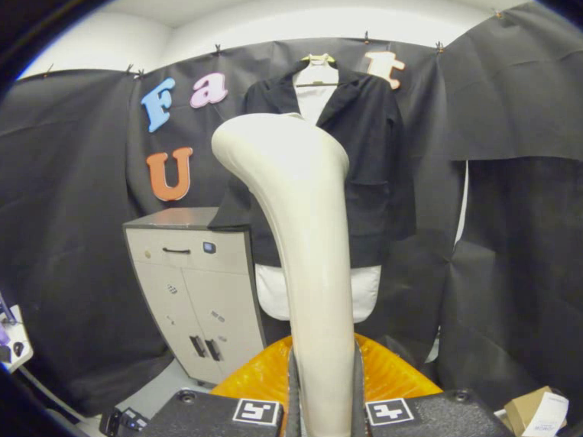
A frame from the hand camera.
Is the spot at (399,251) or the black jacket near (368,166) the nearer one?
the black jacket near (368,166)
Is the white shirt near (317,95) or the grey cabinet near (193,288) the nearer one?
the white shirt
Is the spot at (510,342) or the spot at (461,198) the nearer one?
the spot at (510,342)
